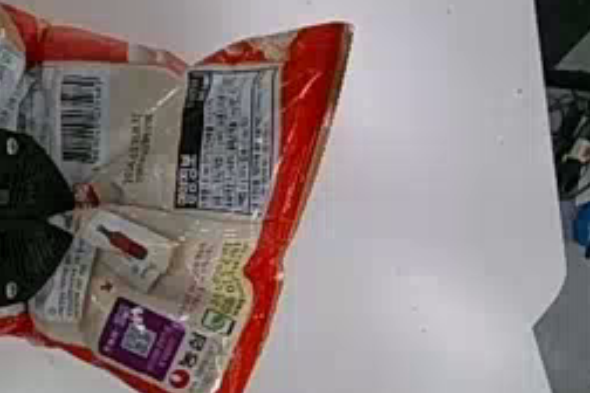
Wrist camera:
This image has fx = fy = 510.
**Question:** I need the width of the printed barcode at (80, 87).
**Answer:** 18 millimetres

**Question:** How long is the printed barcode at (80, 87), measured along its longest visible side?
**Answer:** 37 millimetres

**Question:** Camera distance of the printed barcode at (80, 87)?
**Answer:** 220 millimetres

